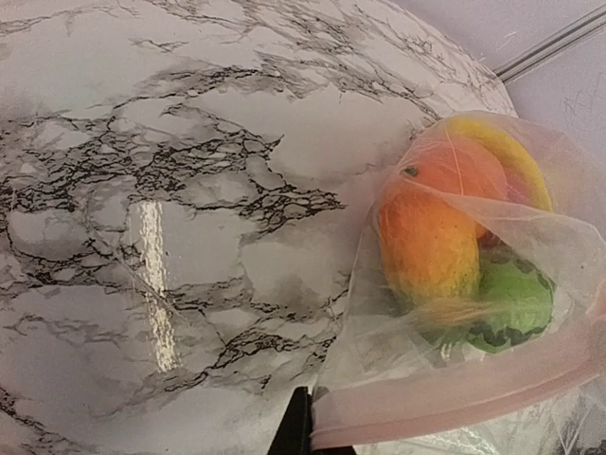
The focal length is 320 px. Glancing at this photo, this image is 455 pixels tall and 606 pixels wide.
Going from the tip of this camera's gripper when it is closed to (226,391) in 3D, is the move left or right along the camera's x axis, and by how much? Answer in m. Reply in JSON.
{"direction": "left", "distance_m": 0.039}

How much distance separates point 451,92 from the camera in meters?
0.36

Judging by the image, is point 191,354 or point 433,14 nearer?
point 191,354

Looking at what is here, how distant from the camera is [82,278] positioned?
4.37 inches

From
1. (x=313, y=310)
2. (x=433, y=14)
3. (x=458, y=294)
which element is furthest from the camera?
(x=433, y=14)

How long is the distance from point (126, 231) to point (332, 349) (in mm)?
121

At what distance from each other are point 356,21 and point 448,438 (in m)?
0.39

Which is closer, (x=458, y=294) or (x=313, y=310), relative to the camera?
(x=458, y=294)

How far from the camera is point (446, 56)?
400 millimetres

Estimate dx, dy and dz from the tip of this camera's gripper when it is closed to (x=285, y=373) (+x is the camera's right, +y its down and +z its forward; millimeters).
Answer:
(-13, 16, 56)

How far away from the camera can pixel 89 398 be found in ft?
0.32

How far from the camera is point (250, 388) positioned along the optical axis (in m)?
0.14

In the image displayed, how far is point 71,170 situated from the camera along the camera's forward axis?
11.8 centimetres

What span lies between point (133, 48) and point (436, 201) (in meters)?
0.19

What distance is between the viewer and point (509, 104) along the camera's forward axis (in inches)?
21.07

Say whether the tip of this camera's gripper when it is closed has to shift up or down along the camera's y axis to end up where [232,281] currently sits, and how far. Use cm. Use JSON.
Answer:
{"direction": "up", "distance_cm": 3.1}

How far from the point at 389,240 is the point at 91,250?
0.14 m

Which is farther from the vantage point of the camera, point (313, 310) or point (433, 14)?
point (433, 14)

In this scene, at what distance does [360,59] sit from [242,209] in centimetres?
19.7

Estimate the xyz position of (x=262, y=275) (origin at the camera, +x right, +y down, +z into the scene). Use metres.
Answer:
(-0.023, 0.021, 0.157)

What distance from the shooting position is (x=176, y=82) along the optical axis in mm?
158

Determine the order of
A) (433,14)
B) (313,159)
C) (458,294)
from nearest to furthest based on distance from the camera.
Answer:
(458,294) < (313,159) < (433,14)

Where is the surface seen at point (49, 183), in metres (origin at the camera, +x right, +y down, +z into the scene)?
(-0.117, -0.023, 0.111)

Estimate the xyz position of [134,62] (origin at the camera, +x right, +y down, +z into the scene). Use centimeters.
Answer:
(-10.0, -9.8, 14.7)

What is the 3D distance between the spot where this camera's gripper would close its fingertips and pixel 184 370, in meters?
0.06

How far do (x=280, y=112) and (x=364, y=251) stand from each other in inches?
4.03

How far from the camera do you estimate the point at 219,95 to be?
0.17m
